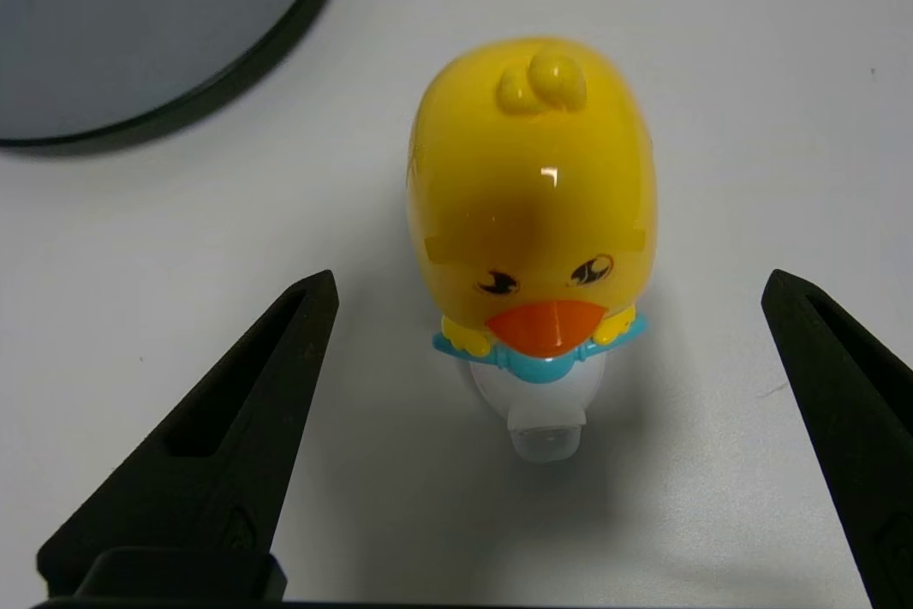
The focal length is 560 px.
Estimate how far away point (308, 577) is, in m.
0.17
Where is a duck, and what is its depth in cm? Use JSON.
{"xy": [532, 170], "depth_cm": 8.3}
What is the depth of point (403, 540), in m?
0.17
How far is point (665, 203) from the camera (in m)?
0.21
